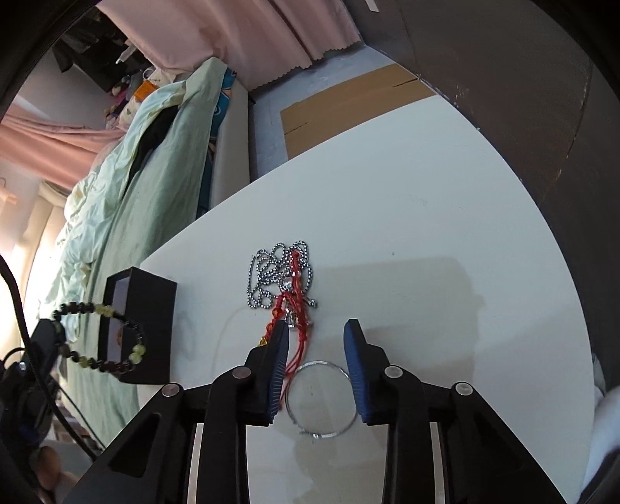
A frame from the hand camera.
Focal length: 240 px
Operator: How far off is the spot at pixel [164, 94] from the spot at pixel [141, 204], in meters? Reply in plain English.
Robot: Straight-line distance, the spot at pixel [141, 204] to the spot at pixel [164, 94]: 0.429 metres.
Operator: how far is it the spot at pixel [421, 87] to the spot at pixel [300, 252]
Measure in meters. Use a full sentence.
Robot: The real-world distance between the spot at pixel [421, 87] and the spot at pixel [300, 252] is approximately 1.006 metres.
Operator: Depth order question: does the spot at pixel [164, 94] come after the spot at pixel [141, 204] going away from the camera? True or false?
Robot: true
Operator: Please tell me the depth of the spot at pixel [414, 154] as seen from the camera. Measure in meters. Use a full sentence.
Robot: Looking through the camera, the spot at pixel [414, 154] is about 0.148 metres away.
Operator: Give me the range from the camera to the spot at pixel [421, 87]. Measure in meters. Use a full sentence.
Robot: The camera is separated from the spot at pixel [421, 87] by 0.699 metres.
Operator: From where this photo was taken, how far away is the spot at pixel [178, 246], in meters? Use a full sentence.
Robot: The spot at pixel [178, 246] appears at a camera distance of 0.254 metres.
